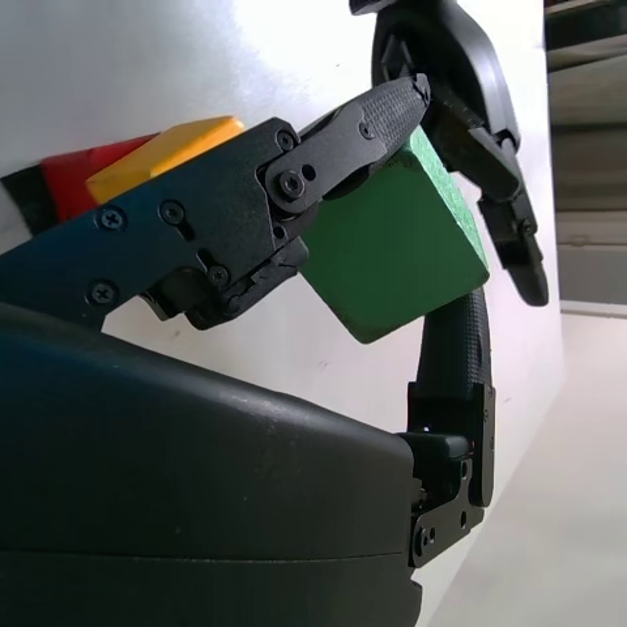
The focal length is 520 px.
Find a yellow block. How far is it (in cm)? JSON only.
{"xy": [190, 140], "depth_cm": 19.4}
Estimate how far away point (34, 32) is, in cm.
22.8
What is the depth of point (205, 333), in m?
0.316
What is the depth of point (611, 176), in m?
1.118
